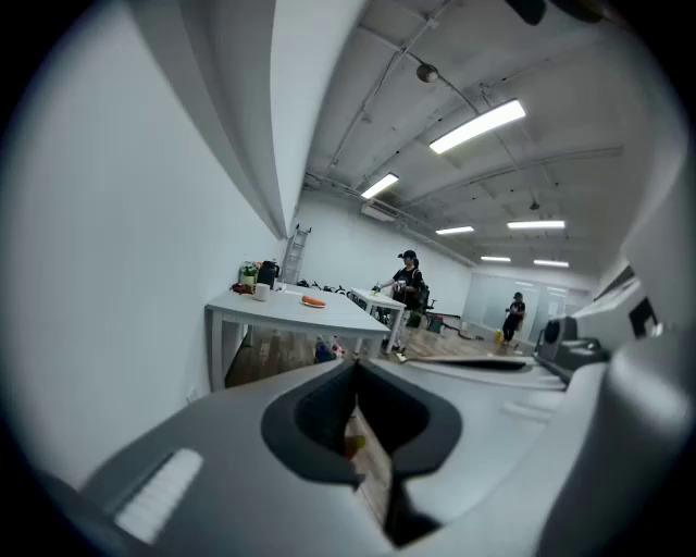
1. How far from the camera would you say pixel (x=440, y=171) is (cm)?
approximately 271.6 cm
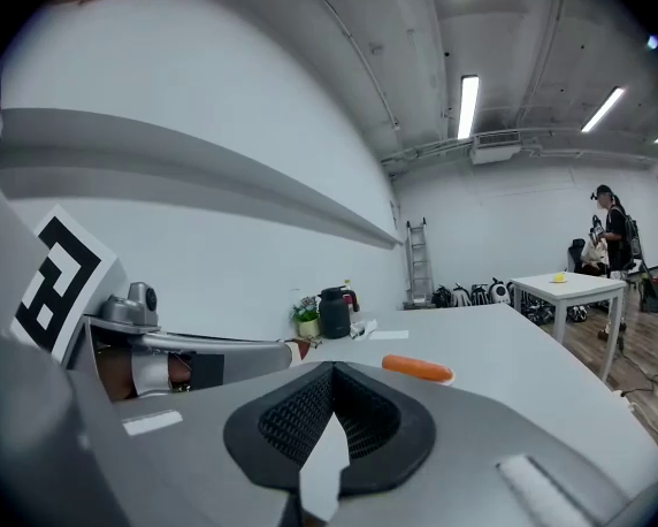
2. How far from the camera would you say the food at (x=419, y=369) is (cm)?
approximately 32.8 cm
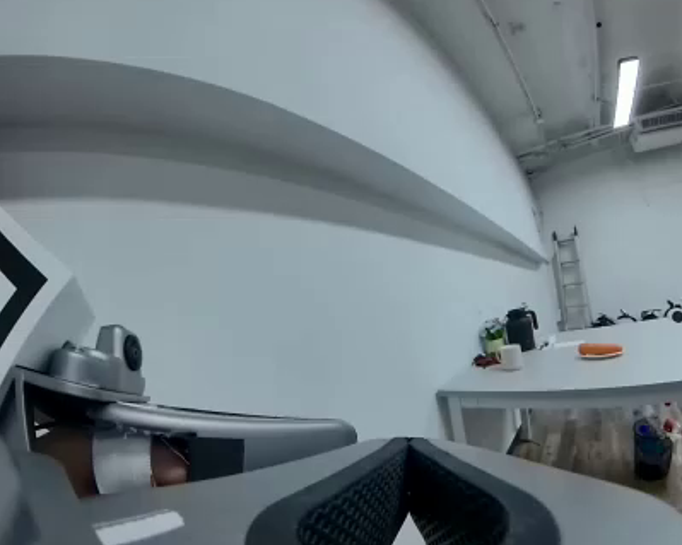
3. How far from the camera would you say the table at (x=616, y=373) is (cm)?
approximately 43.3 cm
